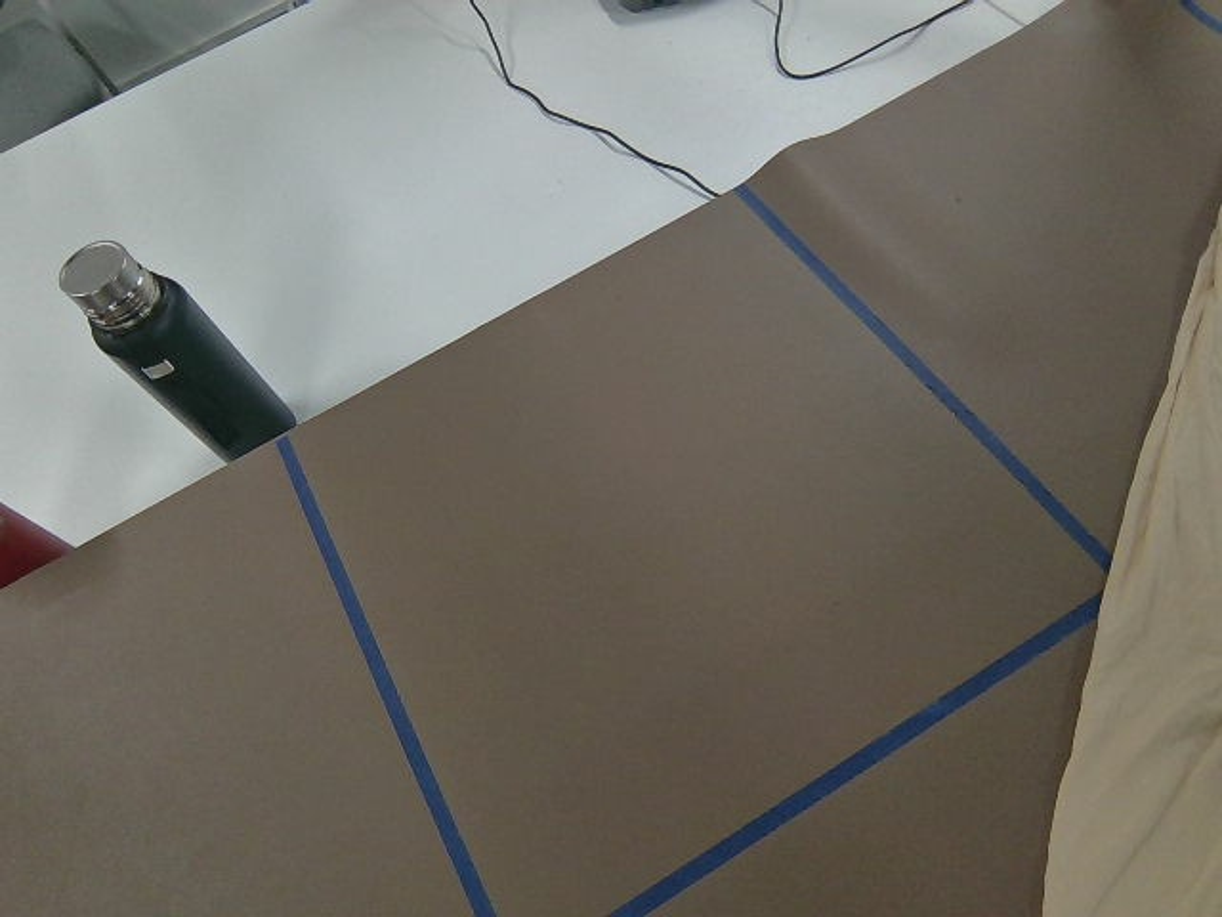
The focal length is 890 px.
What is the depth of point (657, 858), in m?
0.478
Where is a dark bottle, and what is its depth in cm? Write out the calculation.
Location: (146, 319)
Opposite edges: (139, 383), (205, 317)
Size in pixels = sqrt((205 - 139)**2 + (383 - 317)**2) = 93 px
Real size ~ 6.6 cm
Distance = focal length * real size / size in pixels = 890 * 6.6 / 93 = 63.2 cm
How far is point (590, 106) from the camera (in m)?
0.933
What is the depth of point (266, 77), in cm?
104.3
